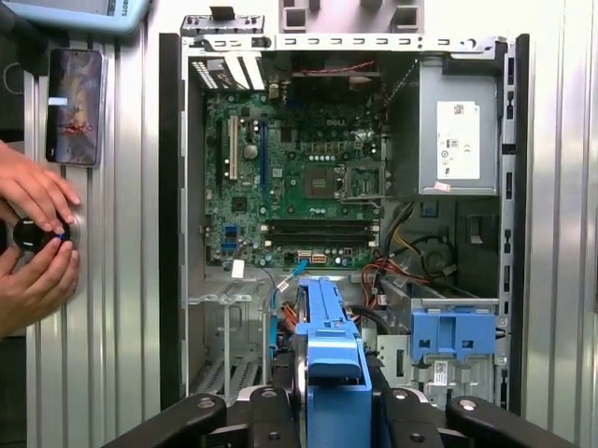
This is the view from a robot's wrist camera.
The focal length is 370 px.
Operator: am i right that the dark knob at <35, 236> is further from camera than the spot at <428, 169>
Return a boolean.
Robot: True
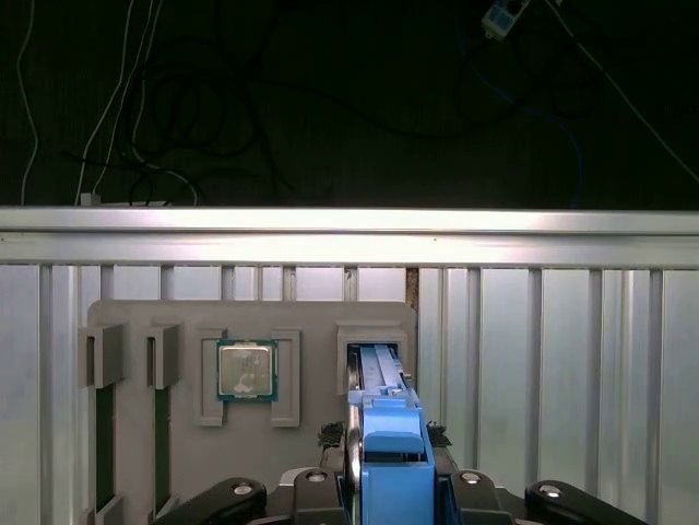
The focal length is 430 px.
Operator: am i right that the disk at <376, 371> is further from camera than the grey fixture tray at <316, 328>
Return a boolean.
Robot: False
